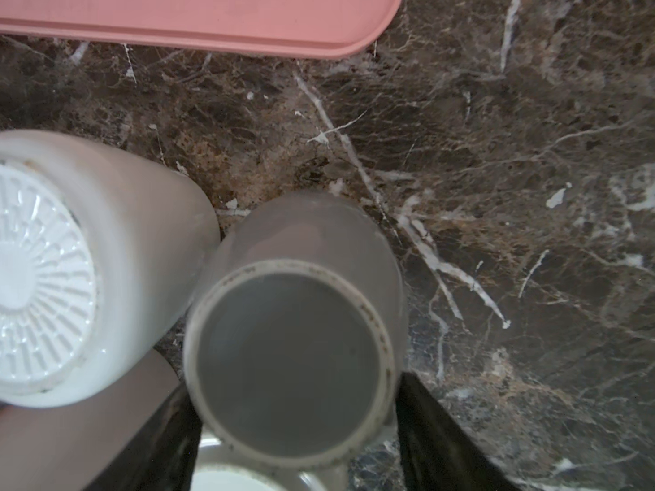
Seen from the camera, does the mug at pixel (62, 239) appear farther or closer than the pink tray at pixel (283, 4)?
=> closer
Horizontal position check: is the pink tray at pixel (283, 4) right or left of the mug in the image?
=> right
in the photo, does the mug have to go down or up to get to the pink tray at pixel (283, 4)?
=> up
